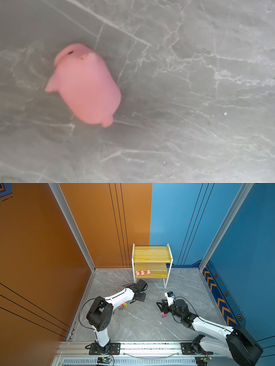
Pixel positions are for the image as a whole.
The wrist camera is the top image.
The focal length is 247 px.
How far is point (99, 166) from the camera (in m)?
0.161
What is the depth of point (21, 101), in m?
0.159
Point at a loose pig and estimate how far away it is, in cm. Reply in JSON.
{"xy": [86, 84], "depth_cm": 13.4}
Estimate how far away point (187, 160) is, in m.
0.162
